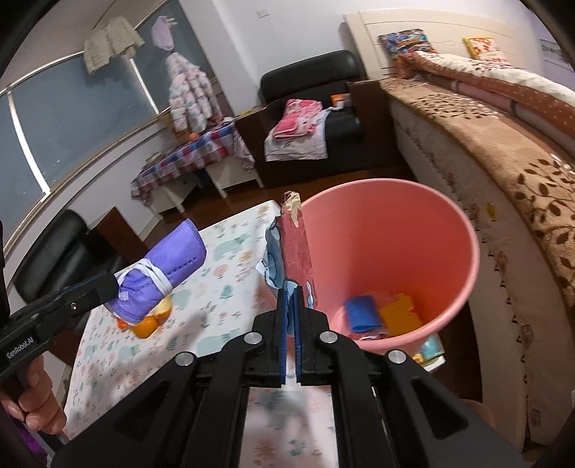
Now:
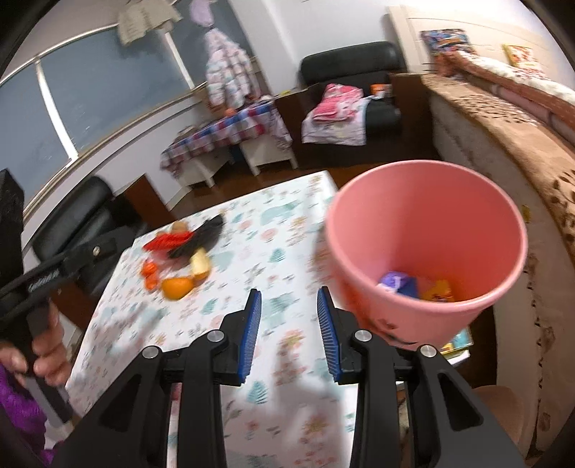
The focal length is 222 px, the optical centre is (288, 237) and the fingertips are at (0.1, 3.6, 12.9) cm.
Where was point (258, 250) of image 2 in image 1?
[211, 286]
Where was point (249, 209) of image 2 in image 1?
[204, 245]
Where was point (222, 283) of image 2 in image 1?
[182, 321]
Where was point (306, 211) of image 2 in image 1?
[253, 245]
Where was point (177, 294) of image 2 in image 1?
[145, 332]
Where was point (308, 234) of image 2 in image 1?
[254, 269]
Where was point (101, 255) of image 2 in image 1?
[78, 312]
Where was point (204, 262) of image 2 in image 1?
[165, 301]
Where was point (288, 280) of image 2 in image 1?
[236, 317]
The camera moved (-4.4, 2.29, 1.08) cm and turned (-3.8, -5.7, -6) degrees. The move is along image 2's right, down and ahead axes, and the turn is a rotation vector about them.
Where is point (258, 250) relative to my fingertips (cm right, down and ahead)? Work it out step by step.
In image 1: (211, 286)
Lens distortion: too large to triangulate
Estimated depth ≈ 29.7 cm
Right of the camera = (x - centre x) * depth / focal length = (258 - 288) * 29.7 / 222 = -4.0 cm
Down from the camera = (y - centre y) * depth / focal length = (250 - 237) * 29.7 / 222 = 1.7 cm
From the fingertips = (right, down, depth) - fingertips = (-4.0, 1.7, 29.7) - (0.1, 3.6, 12.9) = (-4.1, -1.9, 16.8) cm
Would the fingertips close on that exact spot? no
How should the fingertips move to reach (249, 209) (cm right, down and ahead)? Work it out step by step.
In image 1: (204, 245)
Lens distortion: too large to triangulate
Estimated depth ≈ 37.5 cm
Right of the camera = (x - centre x) * depth / focal length = (249 - 288) * 37.5 / 222 = -6.6 cm
Down from the camera = (y - centre y) * depth / focal length = (209 - 237) * 37.5 / 222 = -4.7 cm
From the fingertips = (right, down, depth) - fingertips = (-6.6, -4.7, 37.5) - (0.1, 3.6, 12.9) = (-6.7, -8.3, 24.6) cm
Would the fingertips close on that exact spot? no
